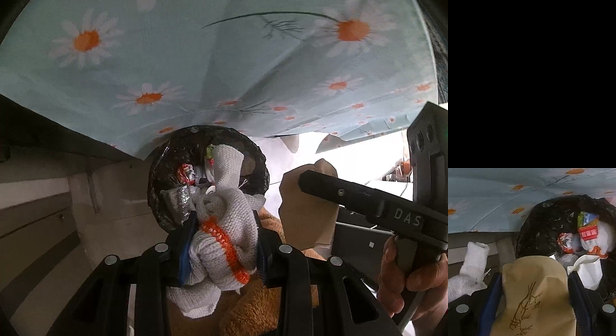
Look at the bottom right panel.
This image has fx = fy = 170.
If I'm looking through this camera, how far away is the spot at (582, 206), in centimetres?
33.5 centimetres.

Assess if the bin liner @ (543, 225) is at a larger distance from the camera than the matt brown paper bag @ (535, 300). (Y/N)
Y.

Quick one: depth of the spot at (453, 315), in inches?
2.8 inches.

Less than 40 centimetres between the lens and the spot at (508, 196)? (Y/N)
Y.

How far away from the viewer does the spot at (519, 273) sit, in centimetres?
10.5 centimetres.

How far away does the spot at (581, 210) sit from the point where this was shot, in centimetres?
35.8 centimetres.

